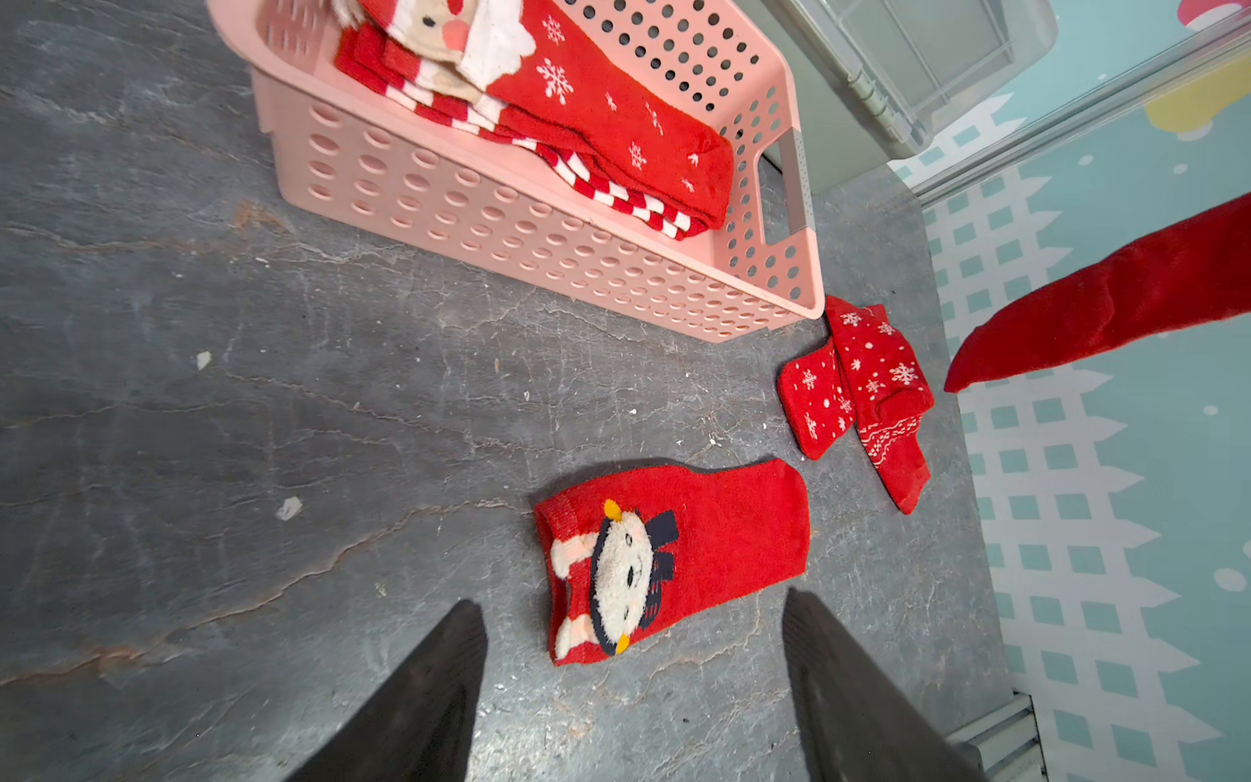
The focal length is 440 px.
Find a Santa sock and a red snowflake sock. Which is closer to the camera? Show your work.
Santa sock: at (662, 541), depth: about 25.1 cm
Red snowflake sock: at (883, 378), depth: about 45.1 cm
Comparison: 25.1 < 45.1
Answer: Santa sock
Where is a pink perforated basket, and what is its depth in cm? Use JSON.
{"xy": [397, 174], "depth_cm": 16.4}
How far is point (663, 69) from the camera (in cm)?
33.4
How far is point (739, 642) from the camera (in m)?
0.288
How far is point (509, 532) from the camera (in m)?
0.214
